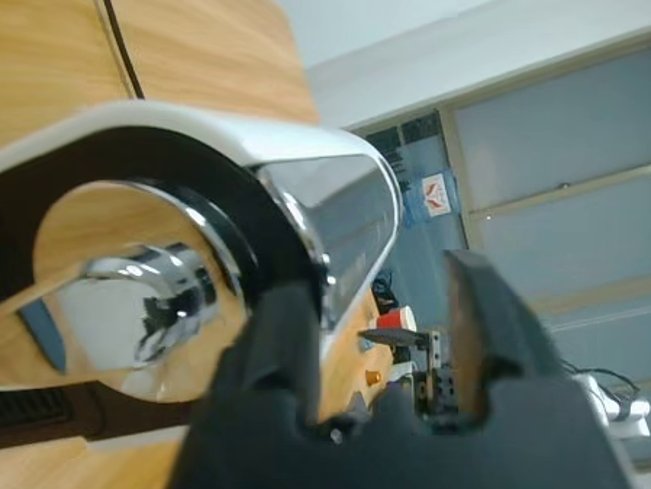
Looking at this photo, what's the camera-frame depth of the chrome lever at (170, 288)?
The depth of the chrome lever at (170, 288) is 10.8 cm.
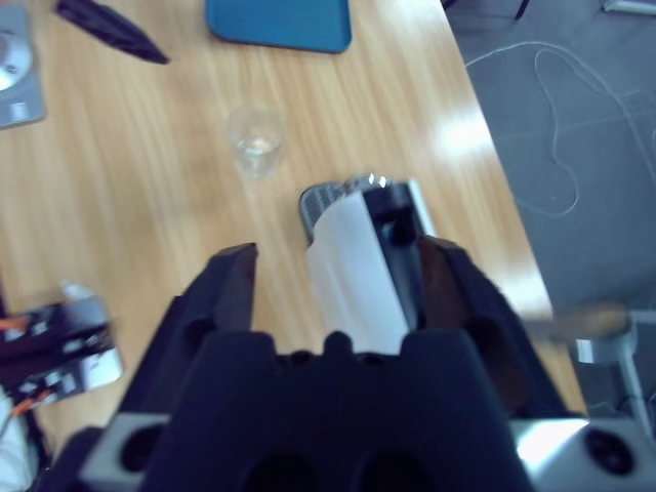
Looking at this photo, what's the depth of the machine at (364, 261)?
The depth of the machine at (364, 261) is 27.6 cm.
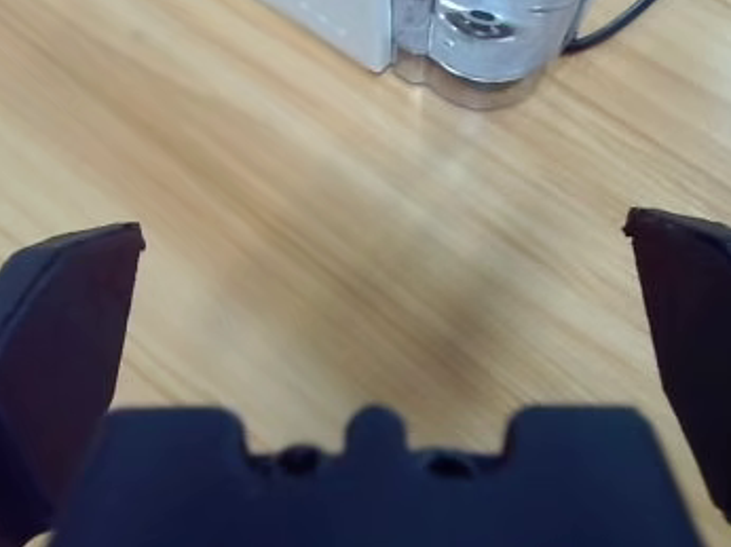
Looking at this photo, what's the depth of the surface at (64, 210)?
The depth of the surface at (64, 210) is 30.0 cm.
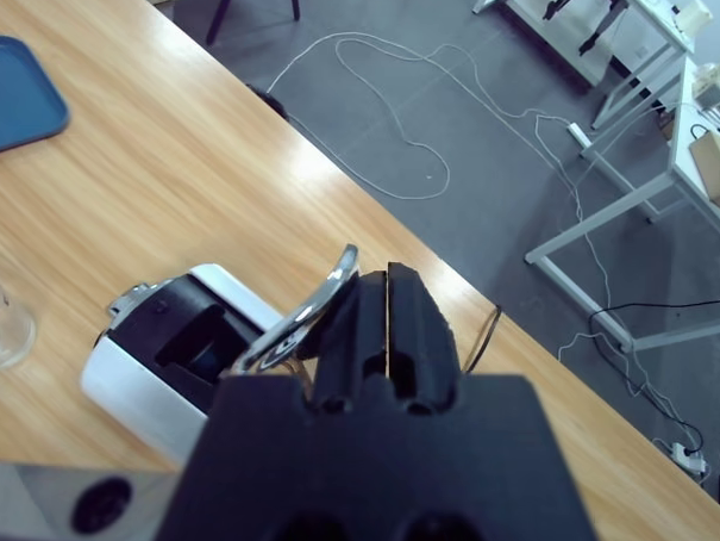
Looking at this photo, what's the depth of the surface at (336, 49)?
The depth of the surface at (336, 49) is 198.6 cm.
